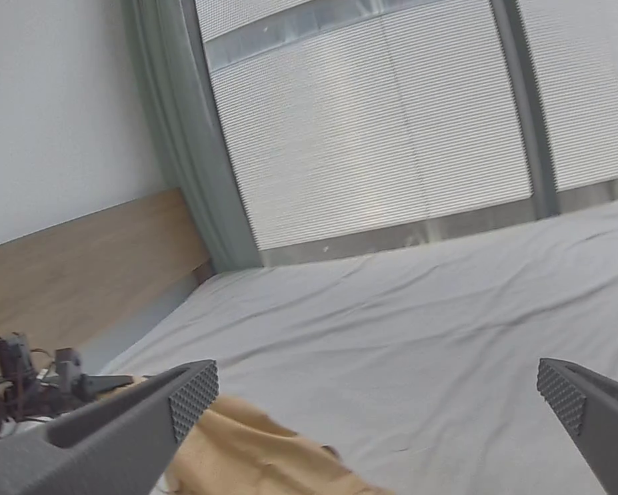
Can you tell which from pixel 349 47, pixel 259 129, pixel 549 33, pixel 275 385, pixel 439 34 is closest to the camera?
pixel 275 385

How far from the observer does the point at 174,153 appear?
63.73 inches

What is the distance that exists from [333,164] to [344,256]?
17.39 inches

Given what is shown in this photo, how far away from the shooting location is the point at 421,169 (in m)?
1.436

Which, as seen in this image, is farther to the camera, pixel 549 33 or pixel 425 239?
pixel 425 239

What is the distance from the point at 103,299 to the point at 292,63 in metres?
1.260

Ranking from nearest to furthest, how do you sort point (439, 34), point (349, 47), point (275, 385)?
point (275, 385) < point (439, 34) < point (349, 47)

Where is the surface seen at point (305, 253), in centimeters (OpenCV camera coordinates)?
(-1.8, 3.2, 173.8)

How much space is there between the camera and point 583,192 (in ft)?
3.699

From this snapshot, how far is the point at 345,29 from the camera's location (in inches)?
52.58

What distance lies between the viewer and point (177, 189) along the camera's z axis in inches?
66.03

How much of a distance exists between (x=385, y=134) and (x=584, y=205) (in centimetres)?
92.7

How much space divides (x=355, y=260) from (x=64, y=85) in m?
1.419

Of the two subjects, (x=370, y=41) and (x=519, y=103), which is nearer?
(x=519, y=103)

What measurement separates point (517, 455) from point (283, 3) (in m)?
1.795

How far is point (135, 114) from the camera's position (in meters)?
1.563

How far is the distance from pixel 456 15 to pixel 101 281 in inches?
69.59

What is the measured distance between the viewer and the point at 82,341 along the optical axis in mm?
1107

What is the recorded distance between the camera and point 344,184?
5.146 feet

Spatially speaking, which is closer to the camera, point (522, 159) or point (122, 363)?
point (122, 363)

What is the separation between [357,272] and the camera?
4.341 ft

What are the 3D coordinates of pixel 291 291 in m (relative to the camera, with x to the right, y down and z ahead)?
(-0.067, 0.167, 1.330)

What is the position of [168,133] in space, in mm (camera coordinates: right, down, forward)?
(-697, -528, 1594)
